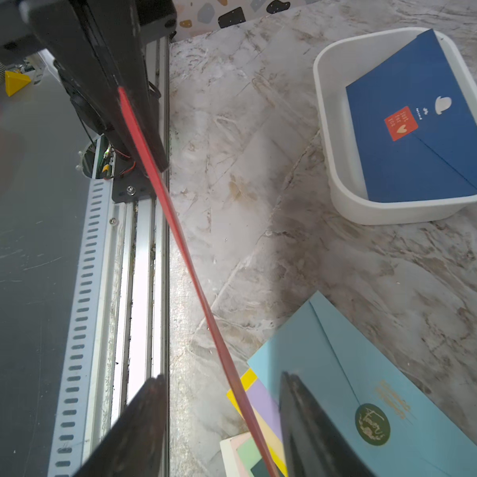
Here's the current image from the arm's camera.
- After mirroring the image top-to-bottom, on which side of the gripper, right or left, would the navy envelope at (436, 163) sit?
- Right.
- To get closer to the navy envelope, which way should the gripper slide sideways in the camera's view, left or right?
- Right.
